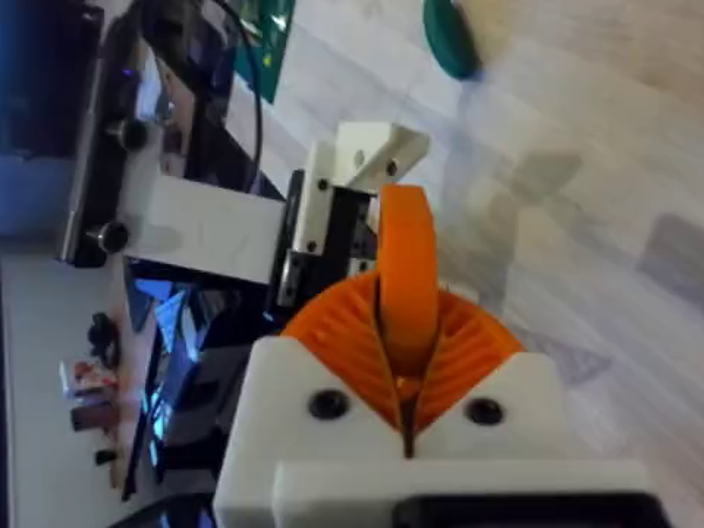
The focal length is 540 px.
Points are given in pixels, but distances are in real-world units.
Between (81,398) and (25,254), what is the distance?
145.8 centimetres

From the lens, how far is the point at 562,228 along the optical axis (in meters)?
0.400

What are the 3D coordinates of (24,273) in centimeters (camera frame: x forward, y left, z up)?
(304.5, 175.1, -5.0)

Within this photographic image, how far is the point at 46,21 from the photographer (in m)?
1.374

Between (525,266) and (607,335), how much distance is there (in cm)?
8.7

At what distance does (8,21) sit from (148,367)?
3.340 ft

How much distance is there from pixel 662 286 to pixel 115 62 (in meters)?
0.369

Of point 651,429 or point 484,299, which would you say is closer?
point 651,429

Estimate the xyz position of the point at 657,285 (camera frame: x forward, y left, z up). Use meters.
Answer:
(0.341, -0.203, -0.014)

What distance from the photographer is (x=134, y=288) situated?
74.24 inches

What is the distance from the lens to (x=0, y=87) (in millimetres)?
1489

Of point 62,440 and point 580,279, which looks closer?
point 580,279

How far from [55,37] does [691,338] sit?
5.197 ft

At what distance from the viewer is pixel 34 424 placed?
231.1cm

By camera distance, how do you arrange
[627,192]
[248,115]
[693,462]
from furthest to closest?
[248,115]
[627,192]
[693,462]

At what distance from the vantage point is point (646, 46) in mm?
344

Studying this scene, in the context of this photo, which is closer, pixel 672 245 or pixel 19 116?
pixel 672 245

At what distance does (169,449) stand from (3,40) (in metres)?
1.277

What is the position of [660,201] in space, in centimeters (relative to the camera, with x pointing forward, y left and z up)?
(33.8, -20.4, 4.1)

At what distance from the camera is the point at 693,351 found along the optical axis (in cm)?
32.2

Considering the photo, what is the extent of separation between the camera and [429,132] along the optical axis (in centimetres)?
52.4

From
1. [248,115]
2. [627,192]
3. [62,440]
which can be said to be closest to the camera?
[627,192]

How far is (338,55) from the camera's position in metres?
0.657
